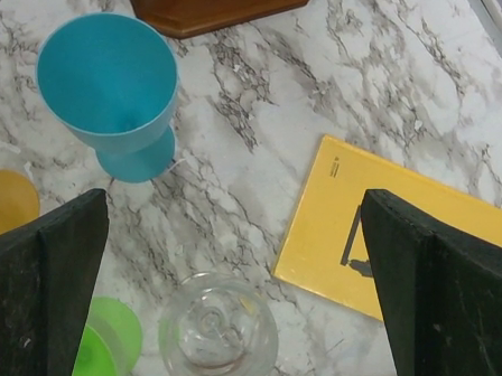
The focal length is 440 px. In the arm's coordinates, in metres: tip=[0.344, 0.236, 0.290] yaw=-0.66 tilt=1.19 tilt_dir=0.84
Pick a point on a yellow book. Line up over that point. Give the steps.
Yellow book: at (324, 253)
Spot straight below the gripper: (196, 250)
Gap right in the picture ≈ 0.118 m
Gap up in the picture ≈ -0.005 m
Picture right, in the arm's axes = (cos(yaw), sin(yaw)) = (cos(-0.66), sin(-0.66)) = (0.790, -0.613)
Picture up, in the arm's axes = (-sin(yaw), cos(yaw)) = (0.613, 0.790)
Move = gap right × picture right + gap up × picture up = 0.118 × (0.790, -0.613) + (-0.005) × (0.613, 0.790) = (0.090, -0.076) m
Goal = tip + move = (0.344, 0.236) + (0.090, -0.076) = (0.434, 0.160) m
Distance to move = √(0.090² + (-0.076)²) = 0.118 m
Lined up already (within 0.02 m)? 0.118 ≥ 0.02, so no
